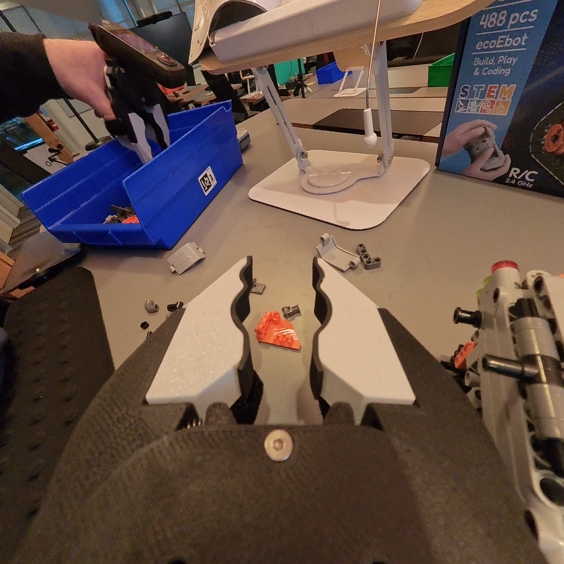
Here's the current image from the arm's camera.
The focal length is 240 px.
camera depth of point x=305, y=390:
0.17 metres
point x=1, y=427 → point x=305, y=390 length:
0.24 metres
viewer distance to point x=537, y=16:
0.18 metres
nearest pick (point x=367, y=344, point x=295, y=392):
Point x=367, y=344
